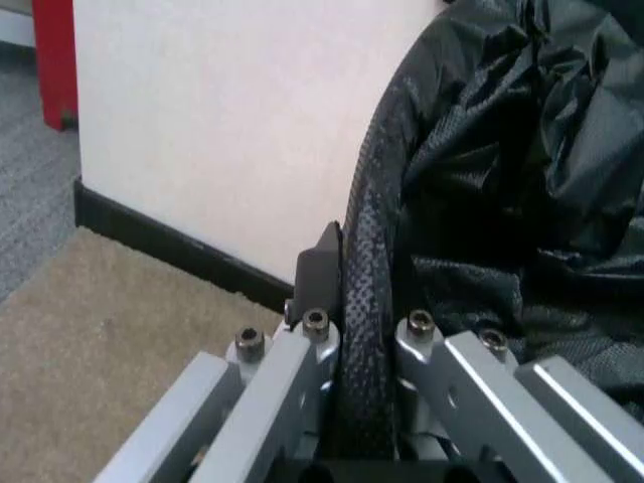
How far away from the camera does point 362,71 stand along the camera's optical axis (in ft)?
1.258

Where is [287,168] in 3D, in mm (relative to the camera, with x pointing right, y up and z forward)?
(-46, 80, 453)

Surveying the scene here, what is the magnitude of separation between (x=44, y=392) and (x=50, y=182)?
0.334 meters

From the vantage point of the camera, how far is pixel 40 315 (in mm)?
416

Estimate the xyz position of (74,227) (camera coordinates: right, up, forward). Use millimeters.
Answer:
(-398, 21, 522)

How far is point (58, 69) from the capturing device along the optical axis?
61.7cm

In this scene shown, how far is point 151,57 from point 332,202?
27.1 centimetres

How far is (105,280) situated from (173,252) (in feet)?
0.326

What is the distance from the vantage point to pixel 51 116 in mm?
657

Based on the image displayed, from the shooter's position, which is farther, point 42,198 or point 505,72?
point 42,198

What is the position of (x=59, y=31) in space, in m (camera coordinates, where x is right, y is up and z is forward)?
(-0.476, 0.293, 0.587)

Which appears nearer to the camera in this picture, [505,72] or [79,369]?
[505,72]

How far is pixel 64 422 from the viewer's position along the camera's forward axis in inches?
14.10

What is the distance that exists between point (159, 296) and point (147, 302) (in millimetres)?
18

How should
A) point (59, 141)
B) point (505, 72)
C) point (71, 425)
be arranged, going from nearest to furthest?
point (505, 72) → point (71, 425) → point (59, 141)

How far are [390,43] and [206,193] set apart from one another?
0.976ft

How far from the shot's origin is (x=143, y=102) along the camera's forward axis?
42.9 cm

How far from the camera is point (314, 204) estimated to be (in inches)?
18.64

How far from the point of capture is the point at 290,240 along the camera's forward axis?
1.662 ft

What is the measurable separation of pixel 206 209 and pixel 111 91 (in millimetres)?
169

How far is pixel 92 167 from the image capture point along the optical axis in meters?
0.485

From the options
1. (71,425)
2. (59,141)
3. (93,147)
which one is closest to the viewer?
(71,425)

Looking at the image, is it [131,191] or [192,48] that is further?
[131,191]
